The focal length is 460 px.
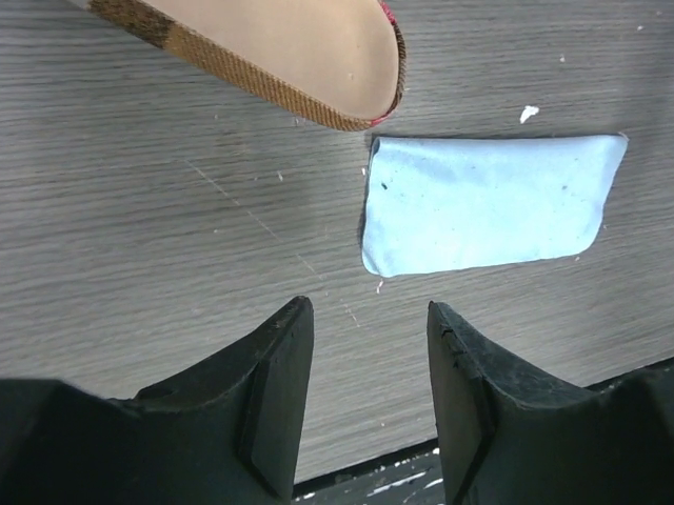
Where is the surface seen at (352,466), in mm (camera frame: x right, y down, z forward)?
(9, 125, 264)

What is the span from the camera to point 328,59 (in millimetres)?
138

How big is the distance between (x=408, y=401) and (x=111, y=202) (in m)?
0.180

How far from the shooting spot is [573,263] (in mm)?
251

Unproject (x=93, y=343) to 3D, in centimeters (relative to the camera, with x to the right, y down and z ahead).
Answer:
(-9.6, 3.6, 18.7)

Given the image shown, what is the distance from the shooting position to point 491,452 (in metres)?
0.065

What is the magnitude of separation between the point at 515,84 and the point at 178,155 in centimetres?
14.3

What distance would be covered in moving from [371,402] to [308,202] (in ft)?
0.397

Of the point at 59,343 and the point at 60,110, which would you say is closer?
the point at 60,110

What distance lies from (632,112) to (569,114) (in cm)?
4.2

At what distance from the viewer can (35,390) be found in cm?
3.6

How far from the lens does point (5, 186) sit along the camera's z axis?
0.157m

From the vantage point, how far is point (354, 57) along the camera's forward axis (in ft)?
0.477

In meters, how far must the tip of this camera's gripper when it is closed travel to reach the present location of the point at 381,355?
0.093

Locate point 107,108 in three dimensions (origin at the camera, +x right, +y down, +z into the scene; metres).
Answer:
(-0.075, -0.047, 0.156)

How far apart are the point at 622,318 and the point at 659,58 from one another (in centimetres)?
16.2

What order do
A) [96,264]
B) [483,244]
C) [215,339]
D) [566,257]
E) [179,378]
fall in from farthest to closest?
[566,257]
[483,244]
[215,339]
[96,264]
[179,378]

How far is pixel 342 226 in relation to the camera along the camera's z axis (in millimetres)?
198

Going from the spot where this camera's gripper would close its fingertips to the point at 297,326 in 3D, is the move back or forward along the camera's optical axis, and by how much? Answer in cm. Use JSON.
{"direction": "back", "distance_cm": 3.0}

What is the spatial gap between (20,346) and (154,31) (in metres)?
0.134

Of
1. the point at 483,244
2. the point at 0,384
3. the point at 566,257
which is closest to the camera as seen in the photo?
the point at 0,384

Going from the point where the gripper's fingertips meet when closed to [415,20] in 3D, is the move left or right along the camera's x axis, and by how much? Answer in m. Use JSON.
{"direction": "right", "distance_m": 0.020}

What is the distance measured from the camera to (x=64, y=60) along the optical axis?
0.147m

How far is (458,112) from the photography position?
0.192 m

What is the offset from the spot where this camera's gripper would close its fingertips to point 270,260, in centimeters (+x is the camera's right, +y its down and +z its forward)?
(-3.8, -1.5, 4.6)

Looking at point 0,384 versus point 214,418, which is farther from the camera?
point 214,418
